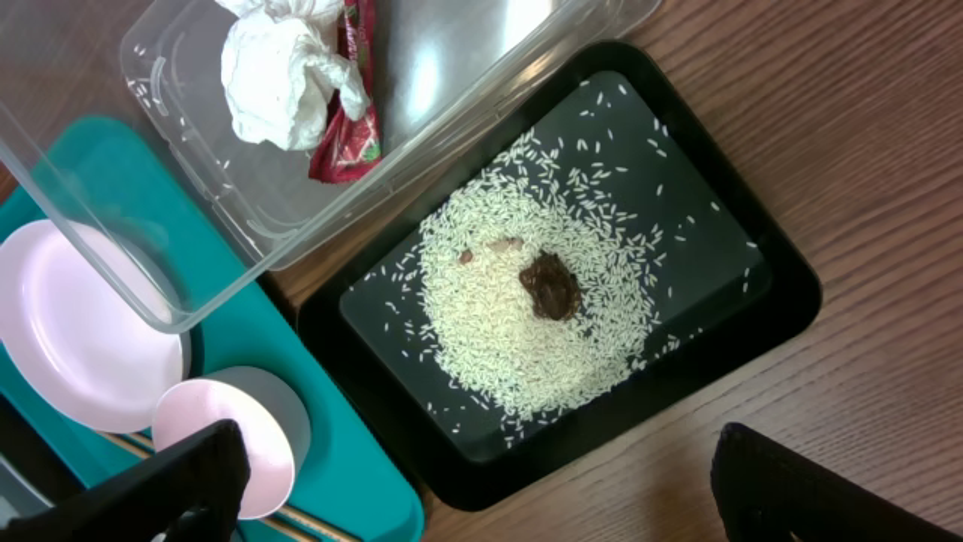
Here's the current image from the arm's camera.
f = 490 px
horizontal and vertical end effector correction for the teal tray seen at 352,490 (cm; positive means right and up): -10.5, -26.5
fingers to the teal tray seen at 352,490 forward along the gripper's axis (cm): 22.0
